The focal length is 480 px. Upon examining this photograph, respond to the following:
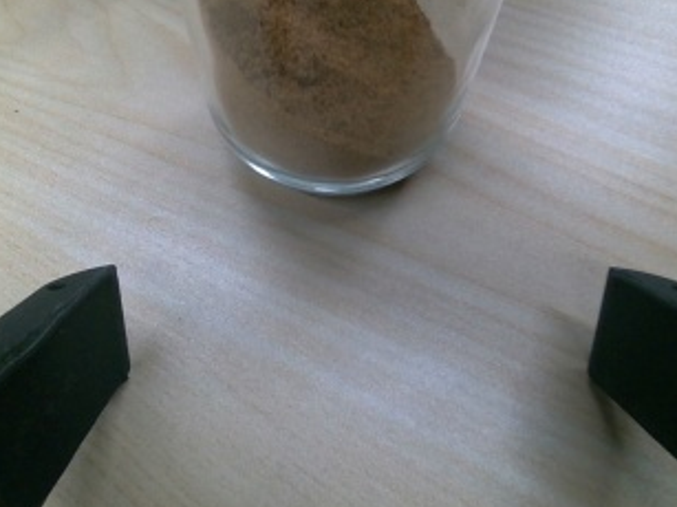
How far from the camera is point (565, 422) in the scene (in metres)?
0.124

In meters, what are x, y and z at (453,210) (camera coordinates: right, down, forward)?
(0.036, -0.013, 0.152)

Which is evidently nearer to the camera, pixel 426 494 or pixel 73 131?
pixel 426 494

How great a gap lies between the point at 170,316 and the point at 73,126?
0.083 metres

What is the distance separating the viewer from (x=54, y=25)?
0.187 m

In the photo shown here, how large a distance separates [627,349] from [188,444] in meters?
0.098

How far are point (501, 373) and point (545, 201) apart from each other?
0.060 metres

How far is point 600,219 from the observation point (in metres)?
0.154

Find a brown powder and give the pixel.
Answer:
(334,65)

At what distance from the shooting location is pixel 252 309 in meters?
0.134

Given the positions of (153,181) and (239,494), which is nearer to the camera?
(239,494)

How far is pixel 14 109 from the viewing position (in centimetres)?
16.4

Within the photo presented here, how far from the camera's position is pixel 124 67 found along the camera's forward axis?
0.178m

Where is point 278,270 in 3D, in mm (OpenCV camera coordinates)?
(-18, 5, 140)

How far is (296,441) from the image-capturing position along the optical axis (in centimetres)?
11.8

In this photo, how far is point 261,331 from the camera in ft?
0.430

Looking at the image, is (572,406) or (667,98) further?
(667,98)

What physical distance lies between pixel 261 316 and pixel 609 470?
0.312 ft
